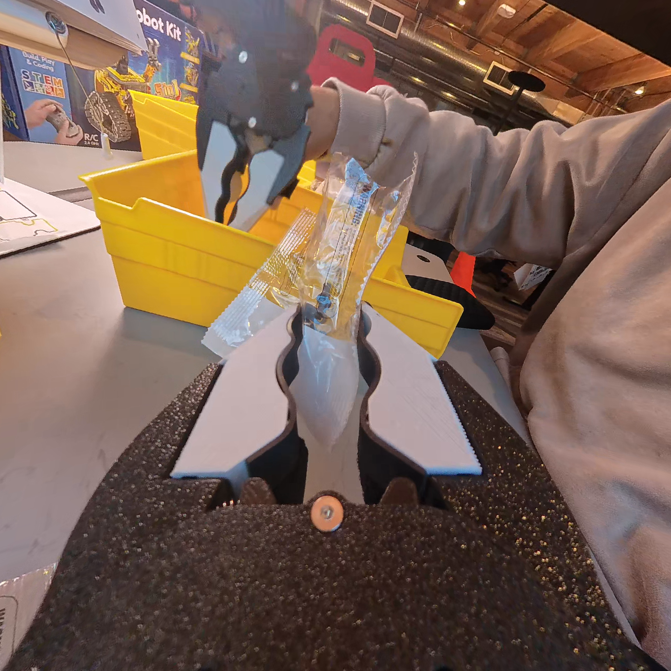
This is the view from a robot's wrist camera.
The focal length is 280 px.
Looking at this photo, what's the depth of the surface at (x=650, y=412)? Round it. 22 centimetres
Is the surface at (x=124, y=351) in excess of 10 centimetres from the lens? yes
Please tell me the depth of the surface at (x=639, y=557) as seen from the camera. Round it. 20 centimetres
